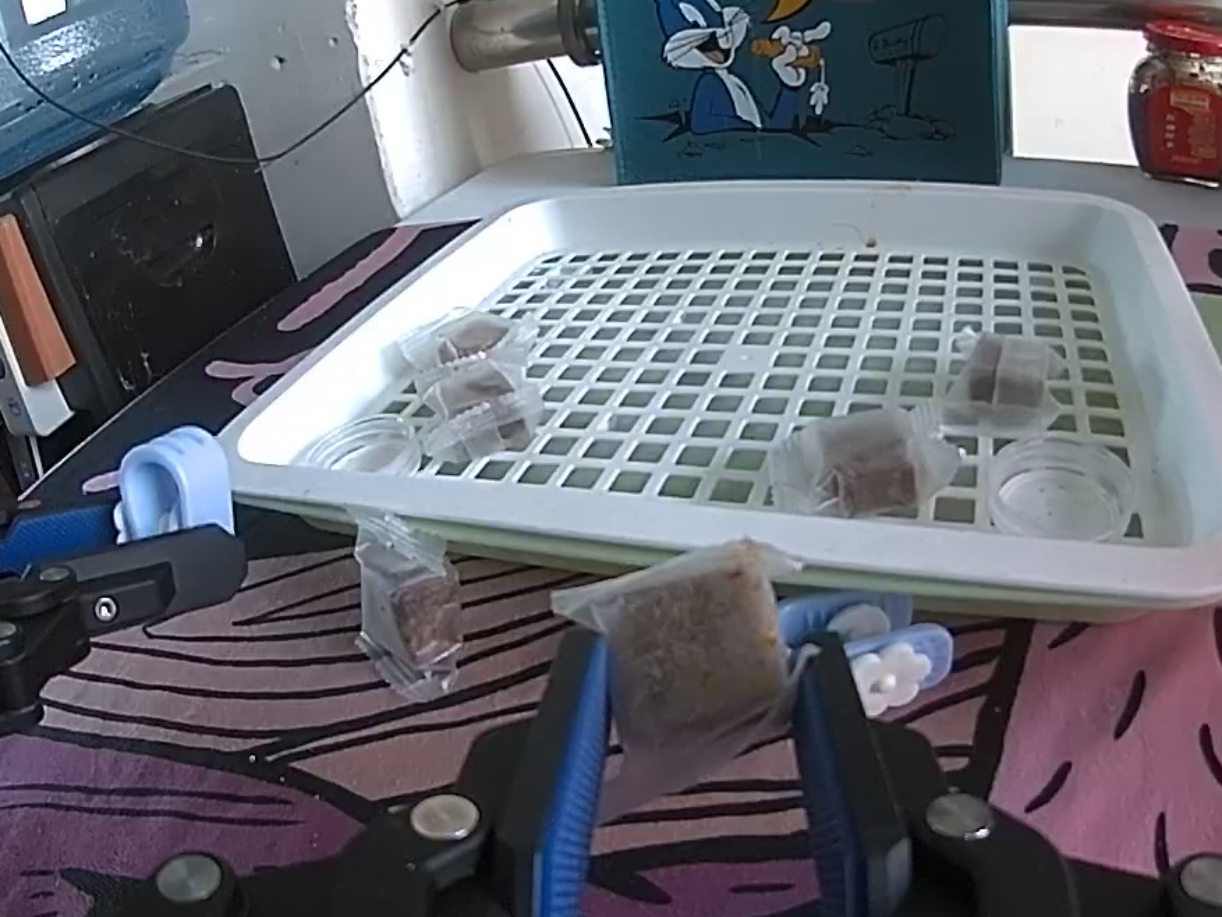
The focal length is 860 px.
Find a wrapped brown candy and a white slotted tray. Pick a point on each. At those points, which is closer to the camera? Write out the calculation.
Wrapped brown candy: pixel (693, 671), depth: about 11.9 cm
White slotted tray: pixel (1147, 251), depth: about 29.9 cm
Compare the depths: 11.9 < 29.9
Closer: wrapped brown candy
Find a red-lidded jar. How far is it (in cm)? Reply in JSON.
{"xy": [1187, 99], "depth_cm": 44.0}
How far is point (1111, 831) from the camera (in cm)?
14.9
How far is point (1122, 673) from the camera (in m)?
0.182
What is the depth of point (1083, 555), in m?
0.170
